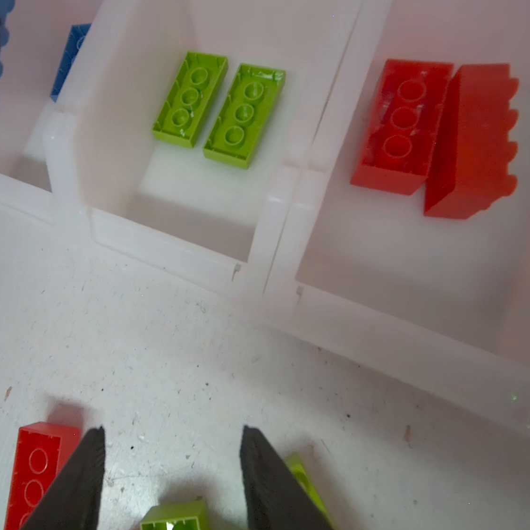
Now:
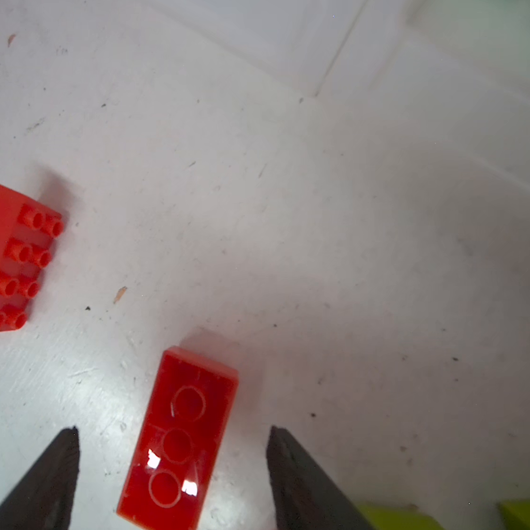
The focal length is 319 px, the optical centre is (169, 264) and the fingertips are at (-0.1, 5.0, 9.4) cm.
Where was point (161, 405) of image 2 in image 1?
[22, 466]
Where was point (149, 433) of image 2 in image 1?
[17, 487]
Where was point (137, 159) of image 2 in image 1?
[10, 296]
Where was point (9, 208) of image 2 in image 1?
out of view
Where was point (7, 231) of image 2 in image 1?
out of view
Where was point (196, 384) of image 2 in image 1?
[41, 446]
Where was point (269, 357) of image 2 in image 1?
[101, 413]
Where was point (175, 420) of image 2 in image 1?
[32, 475]
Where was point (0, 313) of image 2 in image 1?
out of view
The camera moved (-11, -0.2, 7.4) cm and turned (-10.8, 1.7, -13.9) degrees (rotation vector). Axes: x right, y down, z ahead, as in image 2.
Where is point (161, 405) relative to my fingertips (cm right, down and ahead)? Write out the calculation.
Same point in image 1: (22, 466)
Lens distortion: small
Corrected for the turn = (22, 466) rotated by (10.8, -1.7, 13.9) degrees = (-11, 355)
Disparity in x = -11 - 161 = -172 px
Pixels from centre = -11 - 169 = -180 px
Depth = (focal length · move right - pixels from centre · move ahead) / disparity = (319 · (-11) - (-180) · 7.4) / (-172) = (-3509 - (-1332)) / (-172) = -2177 / (-172) = 12.7 cm
Right of the camera ≈ -0.3 cm
Down from the camera ≈ 5.3 cm
From the fingertips = (right, down, depth) - fingertips = (-0.3, 5.3, 12.7) - (-0.1, 5.0, 9.4) = (-0.2, 0.3, 3.3) cm
Would closing now pinch that exact spot? no
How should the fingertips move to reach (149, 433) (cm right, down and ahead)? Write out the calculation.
Same point in image 1: (17, 487)
Lens distortion: small
Corrected for the turn = (17, 487) rotated by (10.8, -1.7, 13.9) degrees = (-19, 371)
Disparity in x = -19 - 149 = -168 px
Pixels from centre = -19 - 169 = -188 px
Depth = (focal length · move right - pixels from centre · move ahead) / disparity = (319 · (-11) - (-188) · 7.4) / (-168) = (-3509 - (-1391.2)) / (-168) = -2117.8 / (-168) = 12.6 cm
Right of the camera ≈ -0.8 cm
Down from the camera ≈ 6.2 cm
From the fingertips = (right, down, depth) - fingertips = (-0.8, 6.2, 12.6) - (-0.1, 5.0, 9.4) = (-0.7, 1.2, 3.2) cm
Would closing now pinch that exact spot? no
